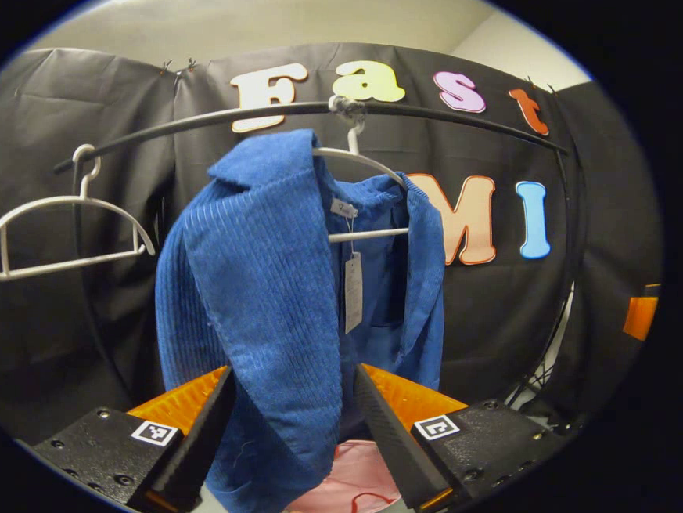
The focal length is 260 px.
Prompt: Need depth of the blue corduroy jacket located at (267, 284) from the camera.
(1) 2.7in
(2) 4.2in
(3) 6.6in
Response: (2)

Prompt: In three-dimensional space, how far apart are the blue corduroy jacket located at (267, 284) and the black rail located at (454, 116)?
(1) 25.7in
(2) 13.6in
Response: (2)

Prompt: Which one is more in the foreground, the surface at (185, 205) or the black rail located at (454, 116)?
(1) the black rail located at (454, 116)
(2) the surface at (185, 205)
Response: (1)

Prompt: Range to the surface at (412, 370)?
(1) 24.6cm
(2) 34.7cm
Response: (2)

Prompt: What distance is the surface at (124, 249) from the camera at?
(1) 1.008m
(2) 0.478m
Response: (2)

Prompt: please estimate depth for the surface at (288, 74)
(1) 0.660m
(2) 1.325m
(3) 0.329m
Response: (1)

